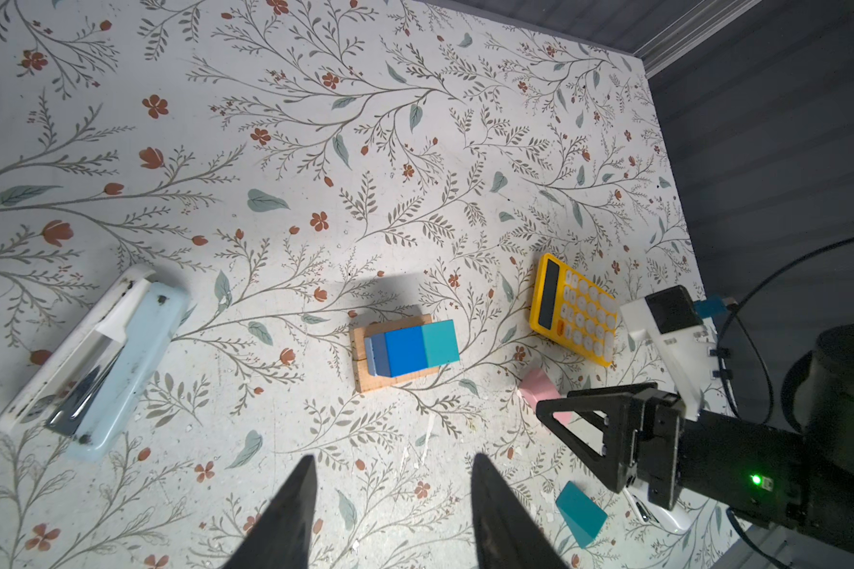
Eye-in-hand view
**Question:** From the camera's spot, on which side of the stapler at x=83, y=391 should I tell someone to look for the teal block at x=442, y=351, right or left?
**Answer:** right

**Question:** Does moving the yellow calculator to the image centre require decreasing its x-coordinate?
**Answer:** yes

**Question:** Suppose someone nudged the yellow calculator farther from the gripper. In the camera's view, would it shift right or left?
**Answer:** right

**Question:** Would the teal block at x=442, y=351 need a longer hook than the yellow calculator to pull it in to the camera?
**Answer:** no

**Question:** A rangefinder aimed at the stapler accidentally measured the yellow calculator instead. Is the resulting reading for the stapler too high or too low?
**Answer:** too high

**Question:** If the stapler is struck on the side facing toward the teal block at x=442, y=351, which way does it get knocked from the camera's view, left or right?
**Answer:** left

